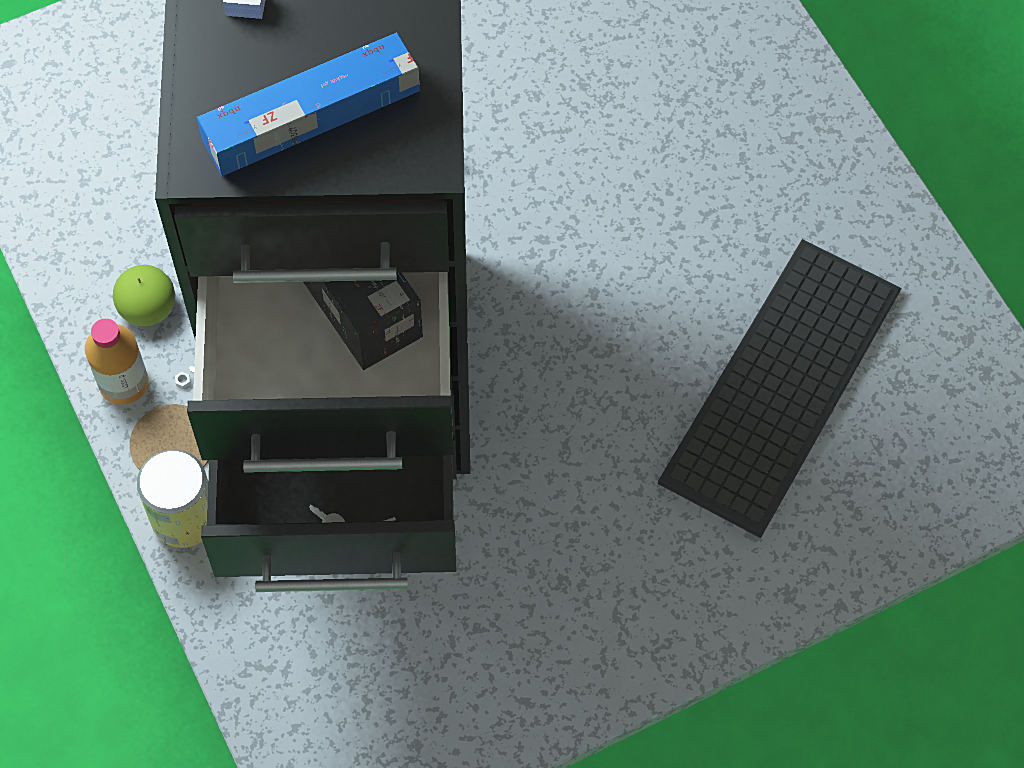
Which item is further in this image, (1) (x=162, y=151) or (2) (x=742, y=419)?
(2) (x=742, y=419)

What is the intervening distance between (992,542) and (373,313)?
80.7cm

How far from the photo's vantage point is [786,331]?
241.9cm

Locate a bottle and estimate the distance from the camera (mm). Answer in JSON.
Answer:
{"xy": [116, 362], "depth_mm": 2303}

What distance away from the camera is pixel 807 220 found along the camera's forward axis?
2500mm

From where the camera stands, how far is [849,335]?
241.6 centimetres

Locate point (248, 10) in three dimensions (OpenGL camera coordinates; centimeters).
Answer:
(-23.4, 33.2, -186.4)

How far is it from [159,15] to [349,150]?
0.895 m

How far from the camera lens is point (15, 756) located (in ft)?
9.306

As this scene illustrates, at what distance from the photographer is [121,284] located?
238.7cm

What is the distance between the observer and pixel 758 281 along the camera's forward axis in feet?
8.085

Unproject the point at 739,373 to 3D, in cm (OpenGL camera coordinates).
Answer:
(26.0, 1.2, -239.4)

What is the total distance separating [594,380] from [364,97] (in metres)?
0.684

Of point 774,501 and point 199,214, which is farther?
point 774,501

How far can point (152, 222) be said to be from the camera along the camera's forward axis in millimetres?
2491

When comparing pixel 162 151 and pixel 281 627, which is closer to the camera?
pixel 162 151

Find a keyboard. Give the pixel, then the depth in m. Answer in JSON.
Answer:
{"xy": [779, 388], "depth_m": 2.389}

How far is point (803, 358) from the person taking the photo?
2.402 meters

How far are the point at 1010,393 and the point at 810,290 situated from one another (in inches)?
10.11
